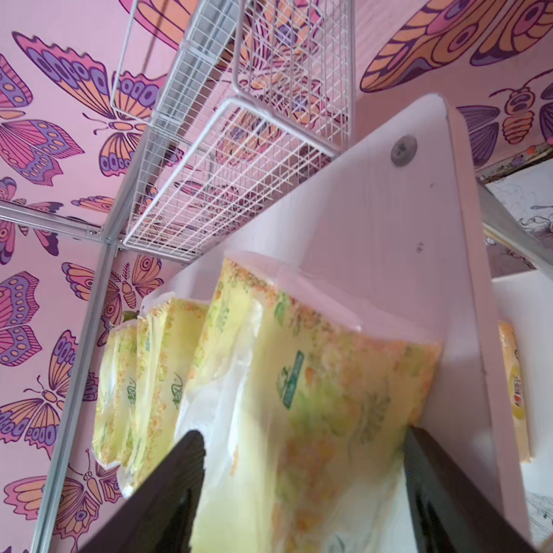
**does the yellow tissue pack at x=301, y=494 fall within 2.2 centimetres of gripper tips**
Yep.

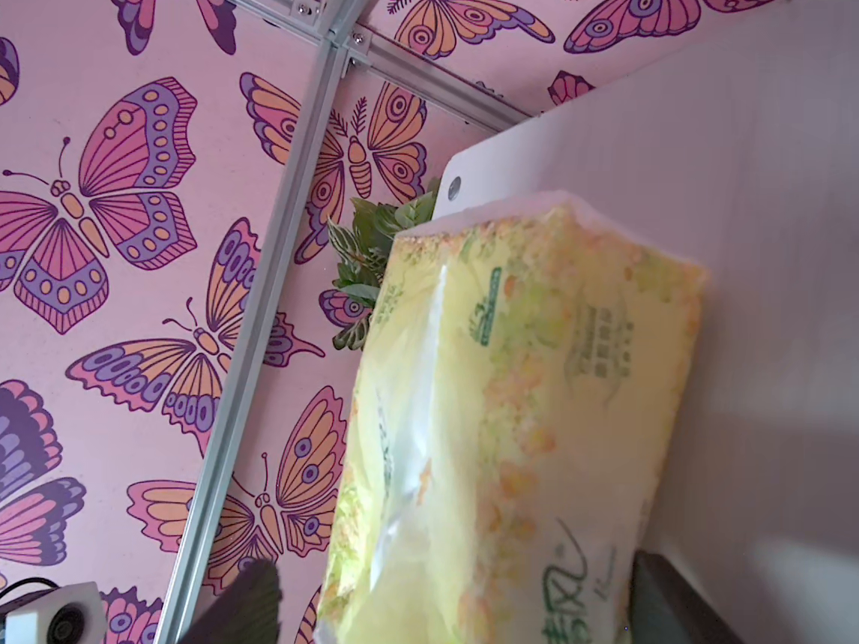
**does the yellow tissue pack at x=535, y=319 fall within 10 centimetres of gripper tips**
Yep.

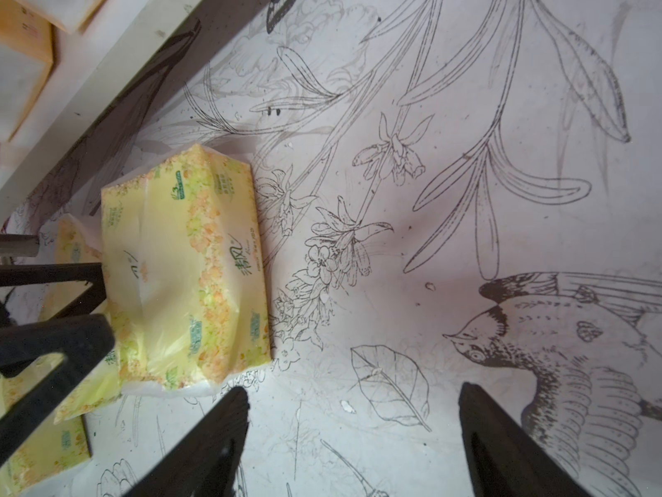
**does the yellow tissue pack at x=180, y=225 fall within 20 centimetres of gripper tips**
Yep.

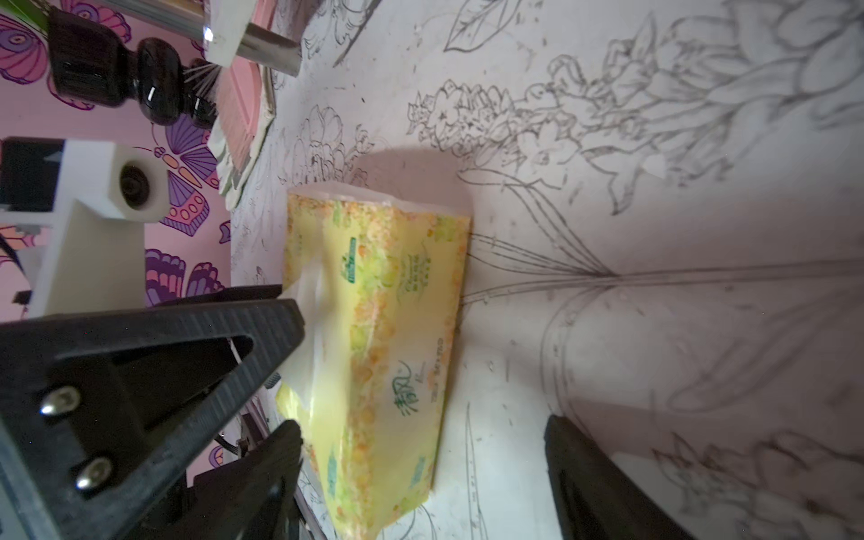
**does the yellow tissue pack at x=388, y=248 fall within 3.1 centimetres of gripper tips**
Nope.

